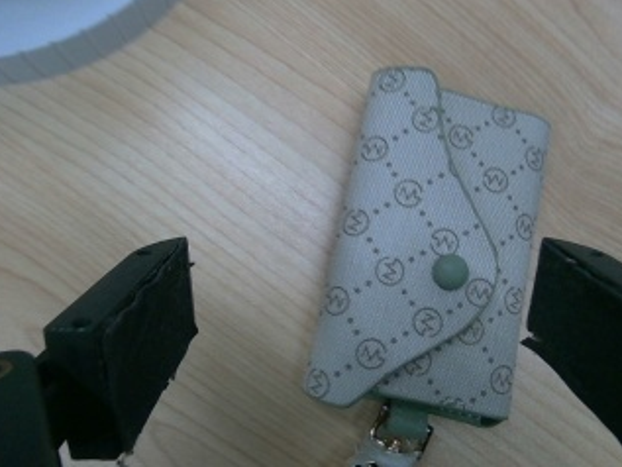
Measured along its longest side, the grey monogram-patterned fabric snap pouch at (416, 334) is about 9.9 centimeters.
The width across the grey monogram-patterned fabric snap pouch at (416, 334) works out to 6.1 centimeters.
